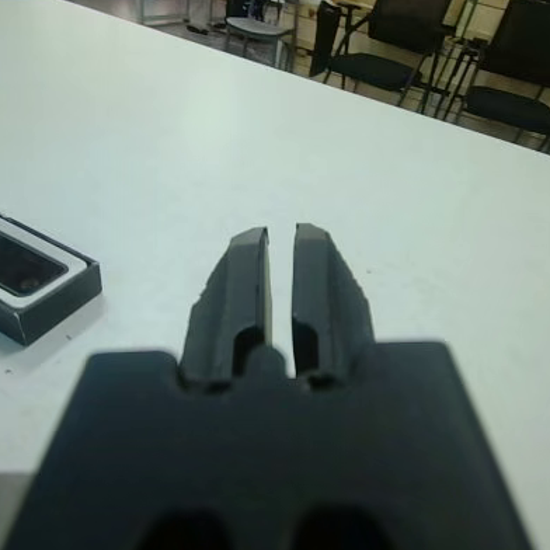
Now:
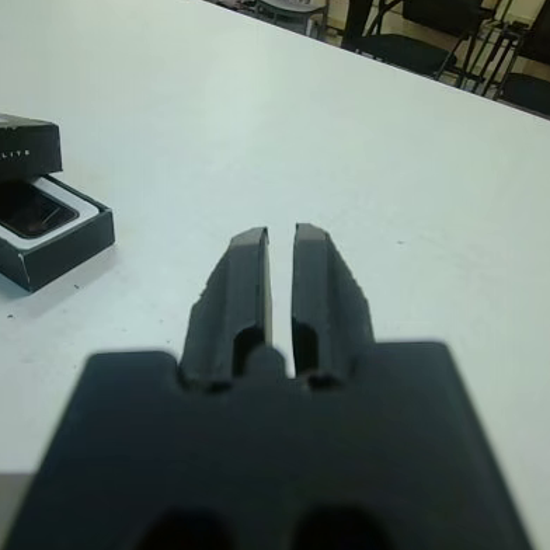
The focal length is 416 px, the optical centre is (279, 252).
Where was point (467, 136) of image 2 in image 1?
[430, 161]
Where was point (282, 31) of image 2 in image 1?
[252, 63]
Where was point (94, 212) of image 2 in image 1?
[82, 266]
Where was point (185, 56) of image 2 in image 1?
[160, 95]
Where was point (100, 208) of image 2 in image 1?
[87, 261]
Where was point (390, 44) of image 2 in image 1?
[358, 63]
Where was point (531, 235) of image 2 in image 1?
[488, 256]
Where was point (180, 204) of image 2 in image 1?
[161, 248]
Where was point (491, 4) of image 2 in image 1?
[452, 21]
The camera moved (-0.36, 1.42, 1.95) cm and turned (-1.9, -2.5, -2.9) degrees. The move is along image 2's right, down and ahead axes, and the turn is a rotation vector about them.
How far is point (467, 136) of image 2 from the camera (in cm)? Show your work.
In image 1: (430, 161)
Lens distortion: small
Corrected for the turn = (430, 161) rotated by (1.9, 2.5, 2.9) degrees = (457, 153)
Shift in y = 153 - 136 = 17 px
Pixels from centre = 153 - 252 = -99 px
Depth = (focal length * move down - pixels from centre * move ahead) / shift = (416 * 1.42 - (-99) * 1.95) / 17 = (590.72 - (-193.05)) / 17 = 783.77 / 17 = 46.1 cm
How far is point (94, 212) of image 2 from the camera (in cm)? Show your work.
In image 1: (82, 266)
Lens distortion: small
Corrected for the turn = (82, 266) rotated by (1.9, 2.5, 2.9) degrees = (104, 243)
Shift in y = 243 - 212 = 31 px
Pixels from centre = 243 - 252 = -9 px
Depth = (focal length * move down - pixels from centre * move ahead) / shift = (416 * 1.42 - (-9) * 1.95) / 31 = (590.72 - (-17.55)) / 31 = 608.27 / 31 = 19.6 cm
